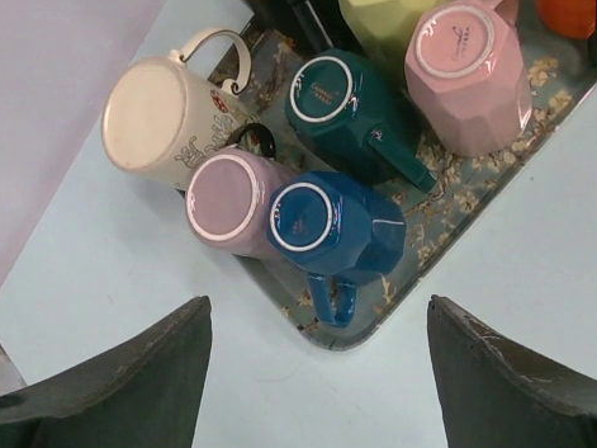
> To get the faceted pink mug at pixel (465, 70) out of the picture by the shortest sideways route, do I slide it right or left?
Right
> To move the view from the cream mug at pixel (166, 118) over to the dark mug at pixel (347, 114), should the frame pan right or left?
Right
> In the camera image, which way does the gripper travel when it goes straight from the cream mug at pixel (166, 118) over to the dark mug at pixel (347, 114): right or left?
Right
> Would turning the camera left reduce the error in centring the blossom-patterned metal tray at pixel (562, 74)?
No
